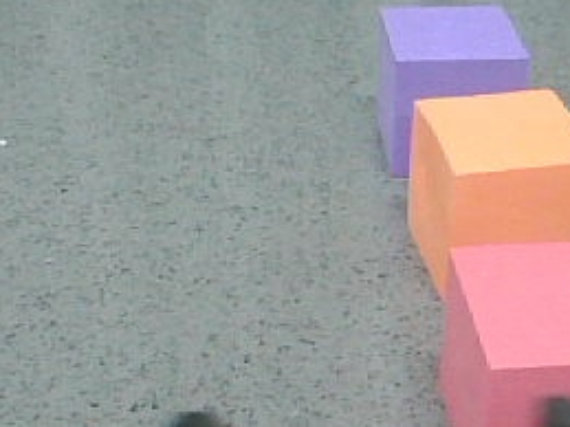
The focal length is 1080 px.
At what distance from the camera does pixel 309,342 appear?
That's 40.2 centimetres.
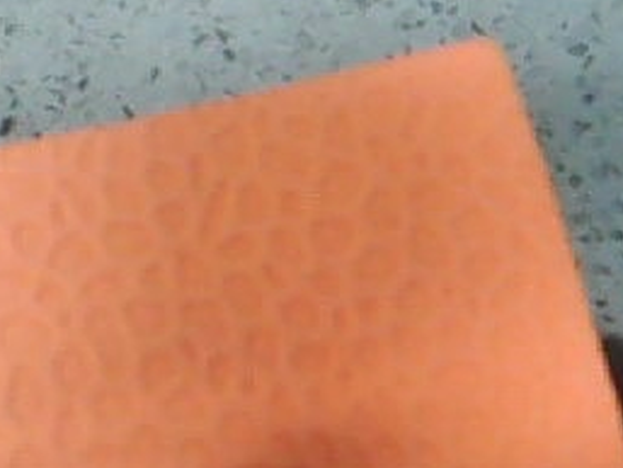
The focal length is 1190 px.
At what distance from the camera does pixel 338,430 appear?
That's 9.4 centimetres.
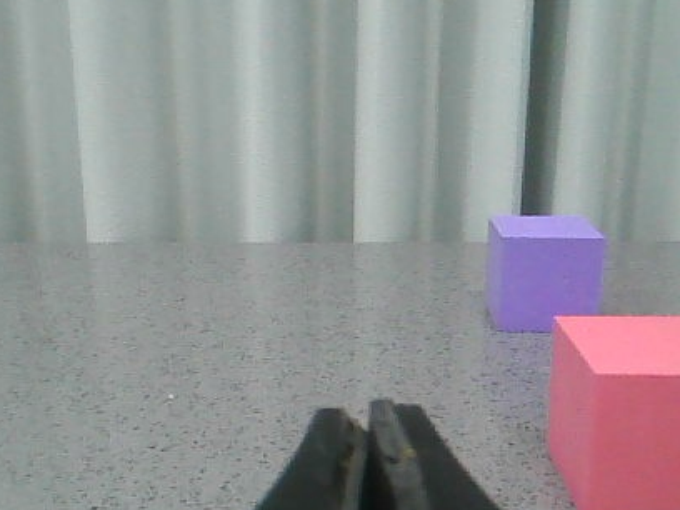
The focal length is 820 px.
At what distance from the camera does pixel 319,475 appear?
That's 9.3 centimetres.
